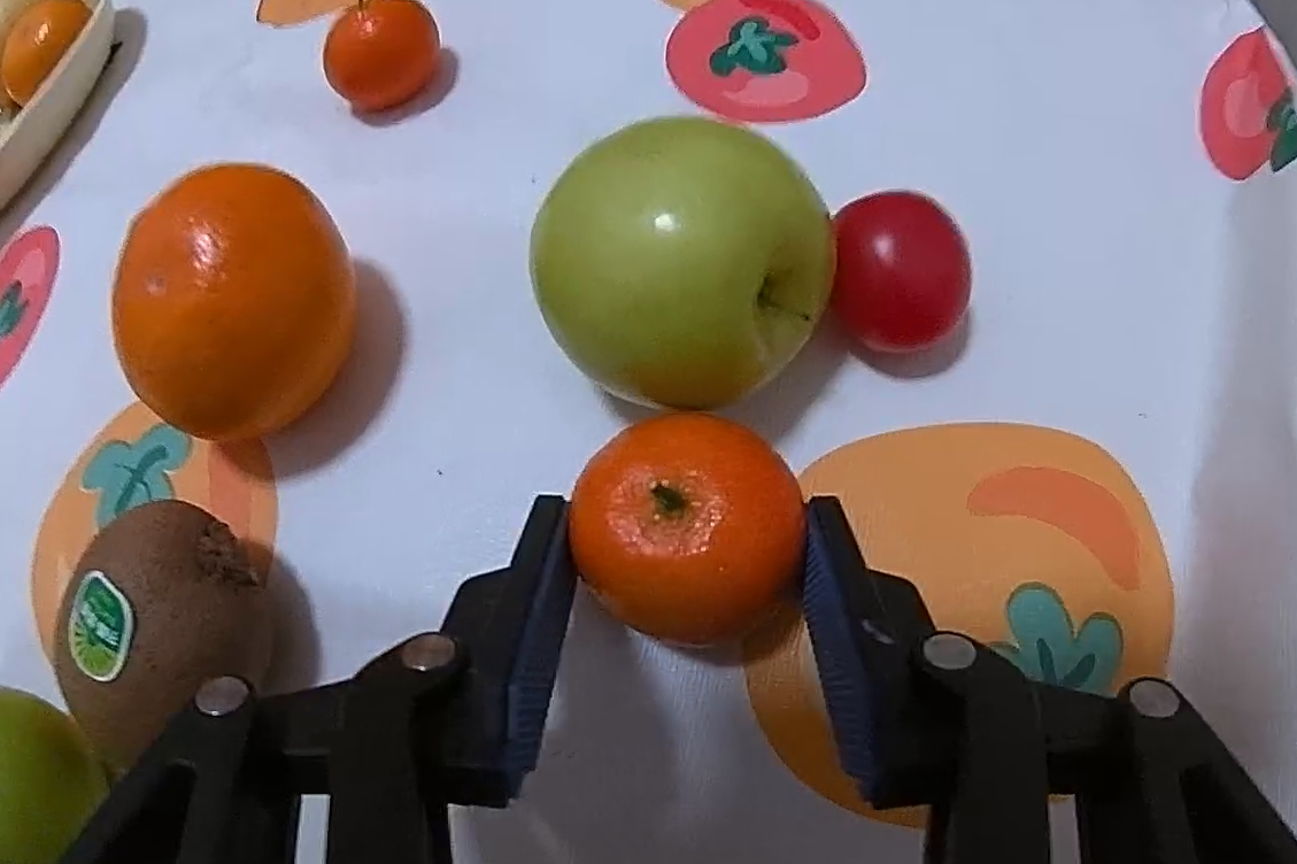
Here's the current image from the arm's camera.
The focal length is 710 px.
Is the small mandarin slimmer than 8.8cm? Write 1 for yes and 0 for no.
1

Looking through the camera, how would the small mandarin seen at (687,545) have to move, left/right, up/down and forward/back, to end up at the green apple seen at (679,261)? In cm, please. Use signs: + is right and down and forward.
(-0.1, -4.3, 0.5)

